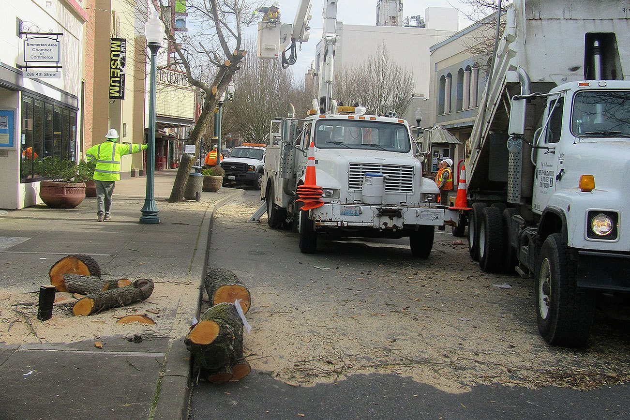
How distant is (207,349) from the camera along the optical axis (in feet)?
14.8

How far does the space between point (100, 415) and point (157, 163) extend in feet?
136

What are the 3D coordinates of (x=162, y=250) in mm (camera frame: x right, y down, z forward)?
(-2250, 597, 9430)

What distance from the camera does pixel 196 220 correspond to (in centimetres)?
1359

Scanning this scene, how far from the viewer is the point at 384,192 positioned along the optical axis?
9914mm

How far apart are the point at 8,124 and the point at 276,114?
3662cm

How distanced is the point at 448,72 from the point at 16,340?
32839 millimetres

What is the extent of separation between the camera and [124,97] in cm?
2686

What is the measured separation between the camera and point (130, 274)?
7492 mm

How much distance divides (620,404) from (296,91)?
1966 inches

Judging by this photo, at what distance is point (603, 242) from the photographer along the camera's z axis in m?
5.33

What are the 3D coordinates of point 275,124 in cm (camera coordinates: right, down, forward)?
(-97, -207, 1545)

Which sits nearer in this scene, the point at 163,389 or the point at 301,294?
the point at 163,389

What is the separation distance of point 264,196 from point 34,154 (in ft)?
17.2

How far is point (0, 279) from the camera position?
270 inches

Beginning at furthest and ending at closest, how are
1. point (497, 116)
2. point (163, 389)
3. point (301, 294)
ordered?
point (497, 116) → point (301, 294) → point (163, 389)

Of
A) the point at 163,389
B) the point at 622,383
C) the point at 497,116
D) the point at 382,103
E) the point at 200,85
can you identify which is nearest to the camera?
the point at 163,389

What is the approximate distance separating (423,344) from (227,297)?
6.42 ft

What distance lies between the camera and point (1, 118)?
13.0 metres

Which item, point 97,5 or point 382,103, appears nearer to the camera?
point 97,5

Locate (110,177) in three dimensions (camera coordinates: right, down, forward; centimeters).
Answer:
(-393, -63, 1225)

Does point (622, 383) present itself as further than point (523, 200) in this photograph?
No

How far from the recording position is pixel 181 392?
4148 mm
